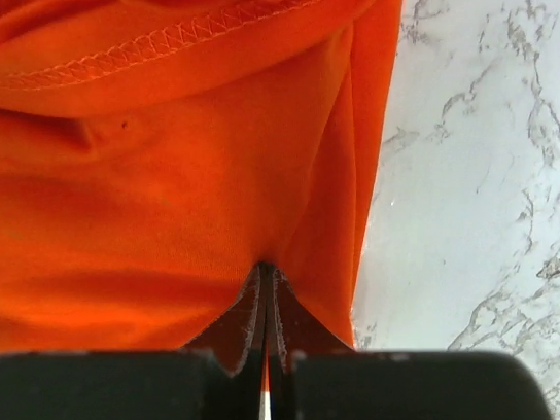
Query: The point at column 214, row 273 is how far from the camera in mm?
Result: The point at column 214, row 273 is at a depth of 142 millimeters.
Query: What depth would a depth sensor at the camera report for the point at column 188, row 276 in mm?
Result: The point at column 188, row 276 appears at a camera distance of 141 millimeters.
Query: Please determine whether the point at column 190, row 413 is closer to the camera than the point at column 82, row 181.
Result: yes
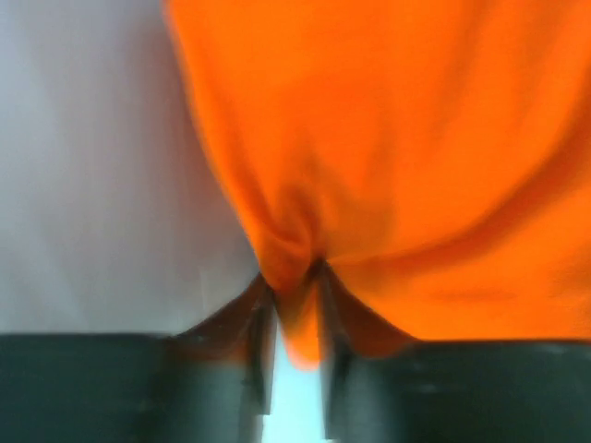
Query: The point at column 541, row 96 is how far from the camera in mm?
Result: The point at column 541, row 96 is at a depth of 132 millimeters.
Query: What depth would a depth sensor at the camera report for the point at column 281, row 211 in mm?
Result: The point at column 281, row 211 appears at a camera distance of 140 millimeters.
